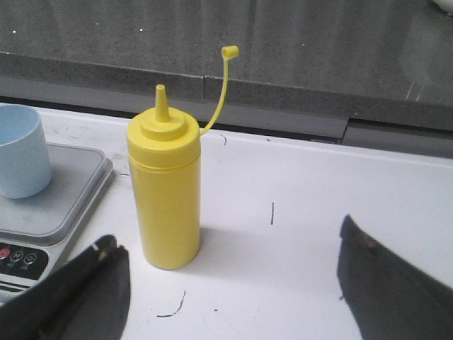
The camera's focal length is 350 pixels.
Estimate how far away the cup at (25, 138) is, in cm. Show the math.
Real span ≈ 9.7 cm
Endpoints: (25, 106), (25, 197)
Span in pixels = 197 − 106 = 91 px
Distance = focal length × real span / span in pixels = 350 × 9.7 / 91 = 37.3 cm
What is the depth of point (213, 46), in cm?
60.4
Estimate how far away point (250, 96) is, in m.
0.52
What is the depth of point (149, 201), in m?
0.30
